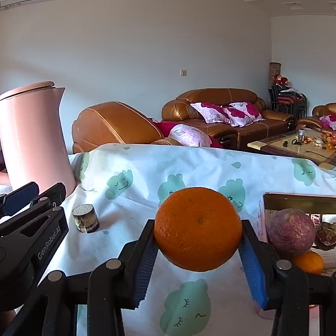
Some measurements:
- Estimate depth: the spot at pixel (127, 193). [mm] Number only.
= 336
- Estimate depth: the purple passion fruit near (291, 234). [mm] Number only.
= 146
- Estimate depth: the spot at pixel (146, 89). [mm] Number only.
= 2514
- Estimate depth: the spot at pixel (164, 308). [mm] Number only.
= 155
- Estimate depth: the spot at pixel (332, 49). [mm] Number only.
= 2578
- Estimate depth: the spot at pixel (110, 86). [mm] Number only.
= 2241
